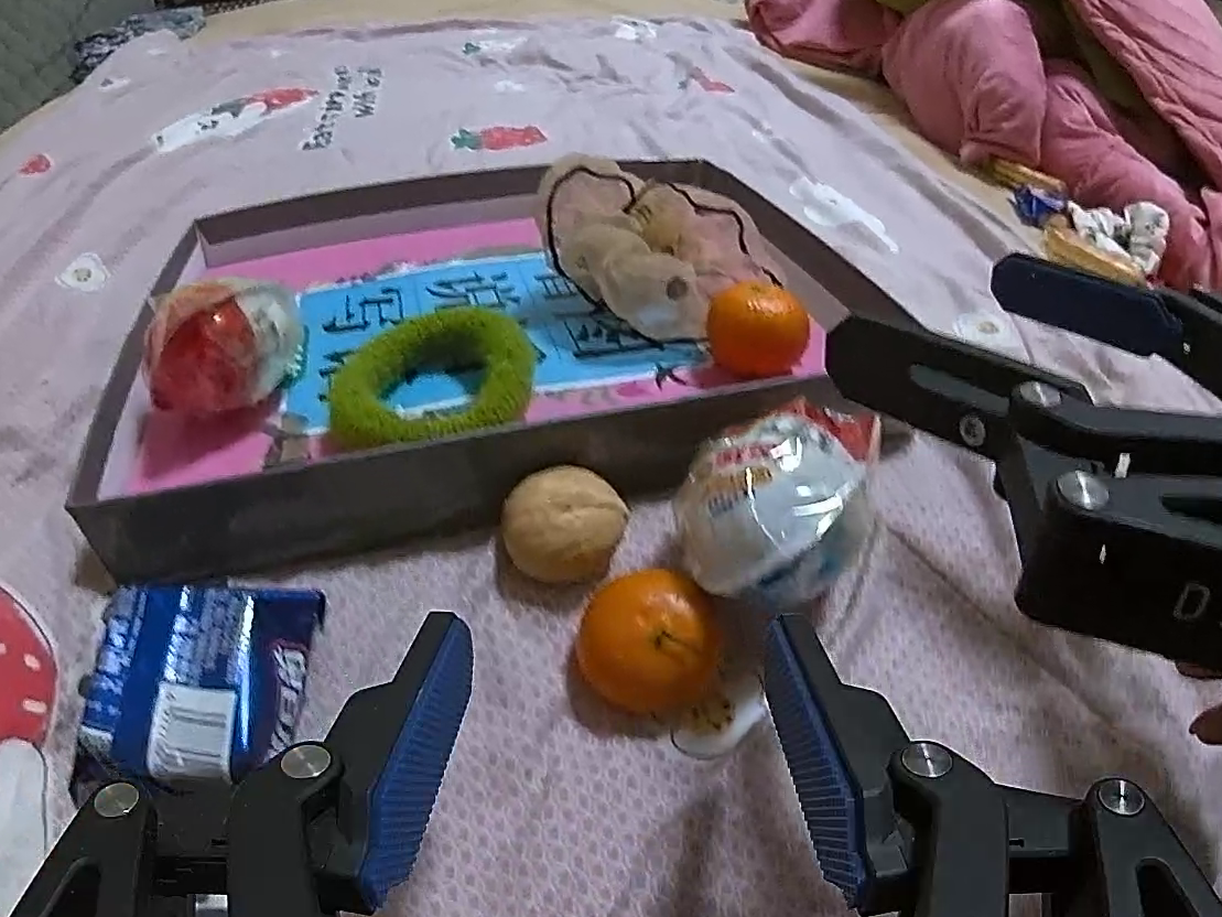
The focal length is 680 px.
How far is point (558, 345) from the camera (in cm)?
27.1
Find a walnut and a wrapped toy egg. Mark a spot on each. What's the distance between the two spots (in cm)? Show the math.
Walnut: at (564, 540), depth ≈ 17.8 cm
Wrapped toy egg: at (223, 345), depth ≈ 19.6 cm
Gap in the image plane ≈ 13.1 cm
Depth gap = 19.6 - 17.8 = 1.8 cm
Total distance = sqrt(gap in the image plane^2 + depth gap^2) = sqrt(13.1^2 + 1.8^2) = 13.2 cm
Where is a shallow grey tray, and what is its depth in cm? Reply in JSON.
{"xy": [282, 505], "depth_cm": 17.2}
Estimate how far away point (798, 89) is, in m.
0.62
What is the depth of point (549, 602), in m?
0.19
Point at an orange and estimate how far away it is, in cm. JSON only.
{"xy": [756, 327], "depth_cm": 24.2}
